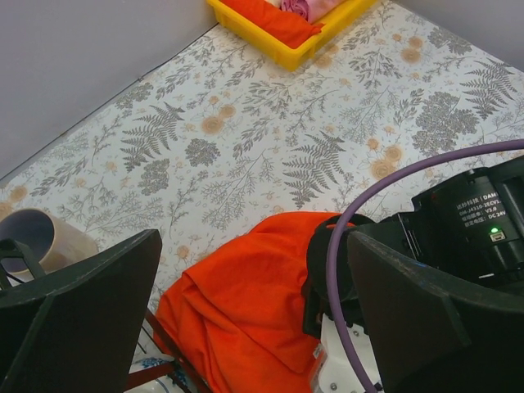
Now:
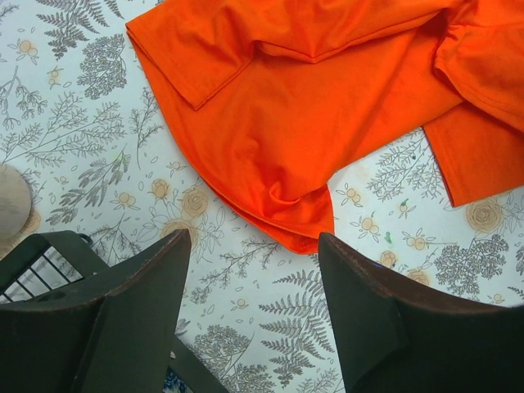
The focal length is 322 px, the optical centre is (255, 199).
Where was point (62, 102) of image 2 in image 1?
[127, 197]
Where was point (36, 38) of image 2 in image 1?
[117, 161]
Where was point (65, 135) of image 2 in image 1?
[125, 217]
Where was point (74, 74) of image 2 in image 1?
[136, 181]
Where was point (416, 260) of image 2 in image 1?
hidden
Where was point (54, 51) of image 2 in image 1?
[126, 168]
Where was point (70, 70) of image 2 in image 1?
[134, 178]
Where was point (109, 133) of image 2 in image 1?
[153, 216]
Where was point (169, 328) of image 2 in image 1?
on the gripper
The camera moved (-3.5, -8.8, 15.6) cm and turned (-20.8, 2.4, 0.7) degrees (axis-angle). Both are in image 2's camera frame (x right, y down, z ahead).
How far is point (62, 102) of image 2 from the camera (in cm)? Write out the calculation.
In image 1: (127, 197)
Lens distortion: small
Corrected for the turn = (127, 197) rotated by (20.8, -2.4, -0.7) degrees = (100, 75)
Disparity in x = 100 - 62 = 38 px
Pixels from centre = 100 - 255 = -155 px
Depth = (focal length · move right - pixels from centre · move ahead) / disparity = (322 · (-3.5) - (-155) · 15.6) / 38 = (-1127 - (-2418)) / 38 = 1291 / 38 = 34.0 cm
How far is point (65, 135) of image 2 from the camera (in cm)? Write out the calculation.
In image 1: (125, 217)
Lens distortion: small
Corrected for the turn = (125, 217) rotated by (20.8, -2.4, -0.7) degrees = (102, 98)
Disparity in x = 102 - 65 = 37 px
Pixels from centre = 102 - 255 = -153 px
Depth = (focal length · move right - pixels from centre · move ahead) / disparity = (322 · (-3.5) - (-153) · 15.6) / 37 = (-1127 - (-2386.8)) / 37 = 1259.8 / 37 = 34.0 cm
